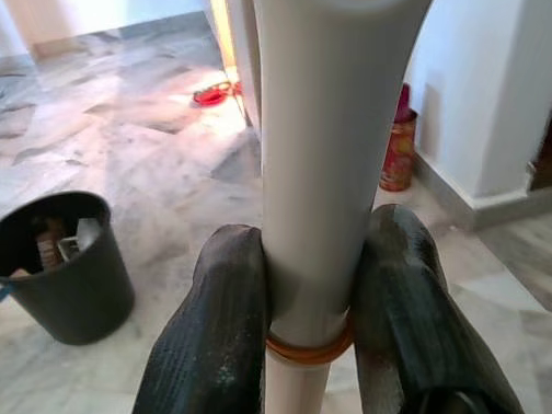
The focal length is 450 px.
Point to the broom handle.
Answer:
(320, 135)

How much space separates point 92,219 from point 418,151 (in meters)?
0.86

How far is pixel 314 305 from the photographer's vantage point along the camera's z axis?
0.291 feet

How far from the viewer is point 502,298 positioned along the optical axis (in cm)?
93.7

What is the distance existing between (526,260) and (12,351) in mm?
1179

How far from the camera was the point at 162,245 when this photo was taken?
1202 mm

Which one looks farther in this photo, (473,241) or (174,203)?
(174,203)

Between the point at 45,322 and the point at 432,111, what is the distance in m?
1.02

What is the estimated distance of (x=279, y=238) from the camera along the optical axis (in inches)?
3.18

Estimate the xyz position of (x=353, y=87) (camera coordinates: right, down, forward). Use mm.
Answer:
(11, -17, 63)

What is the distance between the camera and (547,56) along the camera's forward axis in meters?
0.84

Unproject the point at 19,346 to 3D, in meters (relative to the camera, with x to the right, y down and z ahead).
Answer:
(-0.580, 0.316, 0.992)

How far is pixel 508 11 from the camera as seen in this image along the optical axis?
81.8 centimetres

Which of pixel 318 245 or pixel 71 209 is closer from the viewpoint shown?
pixel 318 245

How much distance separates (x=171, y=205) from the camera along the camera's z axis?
4.399 feet

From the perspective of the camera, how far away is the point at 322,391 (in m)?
0.12

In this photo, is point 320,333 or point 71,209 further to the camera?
point 71,209
